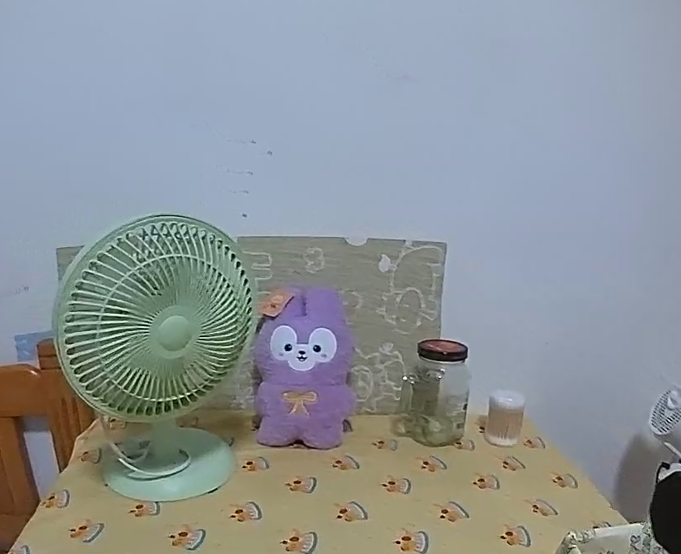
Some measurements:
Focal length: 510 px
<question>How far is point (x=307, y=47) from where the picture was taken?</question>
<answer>approximately 28.5 inches</answer>
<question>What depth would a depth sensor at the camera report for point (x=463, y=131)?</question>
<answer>approximately 30.3 inches</answer>
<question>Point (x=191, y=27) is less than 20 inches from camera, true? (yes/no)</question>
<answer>no</answer>
